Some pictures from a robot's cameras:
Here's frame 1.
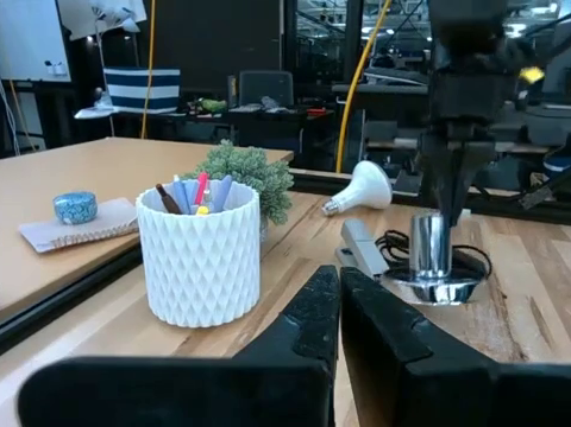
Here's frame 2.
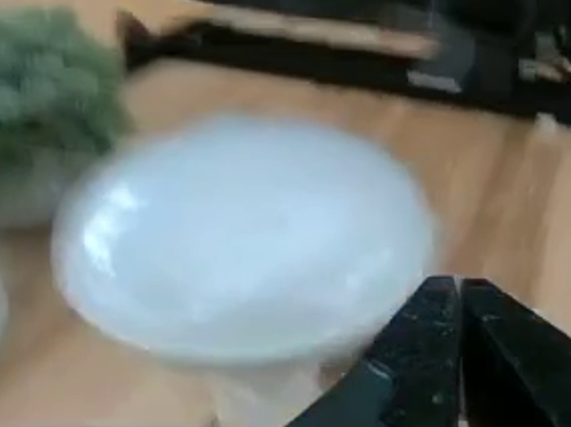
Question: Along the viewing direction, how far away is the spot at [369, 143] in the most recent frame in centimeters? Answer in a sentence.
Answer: From the lens, the spot at [369, 143] in the most recent frame is about 54.9 cm away.

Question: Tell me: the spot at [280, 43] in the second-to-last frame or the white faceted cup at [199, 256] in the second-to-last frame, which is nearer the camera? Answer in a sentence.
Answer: Between the white faceted cup at [199, 256] in the second-to-last frame and the spot at [280, 43] in the second-to-last frame, the nearer to the camera turns out to be the white faceted cup at [199, 256] in the second-to-last frame.

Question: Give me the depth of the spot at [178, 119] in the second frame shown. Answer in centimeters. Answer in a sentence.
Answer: The spot at [178, 119] in the second frame shown is at a depth of 59.8 cm.

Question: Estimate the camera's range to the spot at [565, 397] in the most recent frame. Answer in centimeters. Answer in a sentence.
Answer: Judging by eye, the spot at [565, 397] in the most recent frame is 6.1 cm from the camera.

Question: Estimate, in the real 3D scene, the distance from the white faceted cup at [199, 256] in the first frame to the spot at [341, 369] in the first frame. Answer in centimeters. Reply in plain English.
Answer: Straight-line distance, the white faceted cup at [199, 256] in the first frame to the spot at [341, 369] in the first frame: 15.8 cm.

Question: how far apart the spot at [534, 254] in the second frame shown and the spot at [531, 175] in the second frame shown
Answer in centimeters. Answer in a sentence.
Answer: The 3D distance between the spot at [534, 254] in the second frame shown and the spot at [531, 175] in the second frame shown comes to 10.5 cm.

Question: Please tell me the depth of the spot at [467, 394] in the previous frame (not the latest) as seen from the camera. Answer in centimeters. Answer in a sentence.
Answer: The depth at the spot at [467, 394] in the previous frame (not the latest) is 3.9 cm.

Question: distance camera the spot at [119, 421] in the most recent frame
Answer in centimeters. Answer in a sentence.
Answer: The distance between the lens and the spot at [119, 421] in the most recent frame is 32.6 cm.

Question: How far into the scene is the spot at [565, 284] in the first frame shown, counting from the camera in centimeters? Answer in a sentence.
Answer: The spot at [565, 284] in the first frame shown sits 46.4 cm from the camera.

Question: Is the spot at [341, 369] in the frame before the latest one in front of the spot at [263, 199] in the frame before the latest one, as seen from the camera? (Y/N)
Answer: Y

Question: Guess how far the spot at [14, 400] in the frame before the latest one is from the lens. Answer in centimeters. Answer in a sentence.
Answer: The spot at [14, 400] in the frame before the latest one is at a depth of 29.9 cm.

